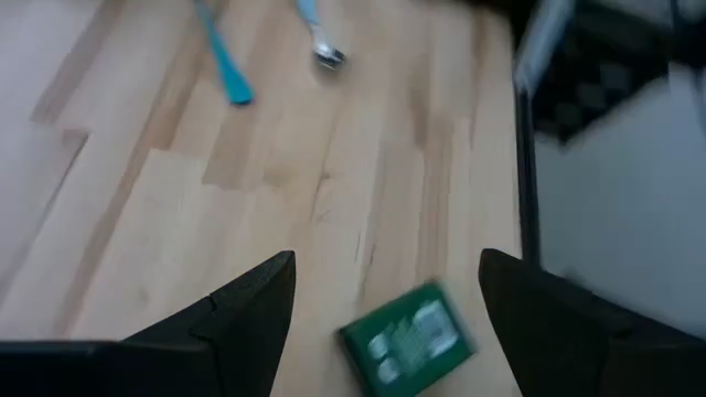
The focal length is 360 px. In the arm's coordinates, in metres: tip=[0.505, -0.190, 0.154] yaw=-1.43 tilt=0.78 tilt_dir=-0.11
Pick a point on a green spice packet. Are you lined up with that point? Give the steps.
Green spice packet: at (407, 339)
Going straight down, the gripper lands at: (316, 314)
Offset right in the picture ≈ 0.057 m
Offset up in the picture ≈ -0.017 m
Picture right, in the arm's axes = (cos(yaw), sin(yaw)) = (cos(-1.43), sin(-1.43)) = (0.140, -0.990)
Picture up, in the arm's axes = (-sin(yaw), cos(yaw)) = (0.990, 0.140)
Move = offset right × picture right + offset up × picture up = 0.057 × (0.140, -0.990) + (-0.017) × (0.990, 0.140) = (-0.009, -0.059) m
New position = tip + move = (0.505, -0.190) + (-0.009, -0.059) = (0.496, -0.249) m
Length of the move = √((-0.009)² + (-0.059)²) = 0.060 m
Lined up (within 0.02 m)? 0.060 ≥ 0.02, so no
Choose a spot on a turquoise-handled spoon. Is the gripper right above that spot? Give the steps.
Turquoise-handled spoon: at (224, 66)
Going straight down, the gripper lands at: (316, 314)
Offset right in the picture ≈ -0.091 m
Offset up in the picture ≈ 0.205 m
Picture right, in the arm's axes = (cos(yaw), sin(yaw)) = (cos(-1.43), sin(-1.43)) = (0.140, -0.990)
Picture up, in the arm's axes = (-sin(yaw), cos(yaw)) = (0.990, 0.140)
Move = offset right × picture right + offset up × picture up = -0.091 × (0.140, -0.990) + 0.205 × (0.990, 0.140) = (0.190, 0.119) m
New position = tip + move = (0.505, -0.190) + (0.190, 0.119) = (0.695, -0.071) m
Length of the move = √(0.190² + 0.119²) = 0.224 m
Lined up (within 0.02 m)? 0.224 ≥ 0.02, so no
